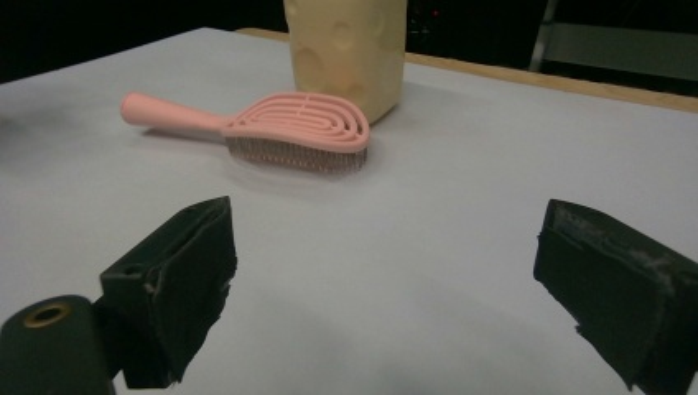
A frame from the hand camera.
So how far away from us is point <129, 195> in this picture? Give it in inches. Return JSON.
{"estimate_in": 10.3}
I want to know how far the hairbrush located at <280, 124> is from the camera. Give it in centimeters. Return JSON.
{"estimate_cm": 27.0}
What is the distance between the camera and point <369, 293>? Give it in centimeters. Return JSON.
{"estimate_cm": 18.6}
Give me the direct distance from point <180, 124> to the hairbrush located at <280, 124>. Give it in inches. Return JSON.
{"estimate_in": 3.9}
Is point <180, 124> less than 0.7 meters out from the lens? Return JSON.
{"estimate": true}
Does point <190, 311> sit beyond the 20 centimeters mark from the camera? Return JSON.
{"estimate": false}
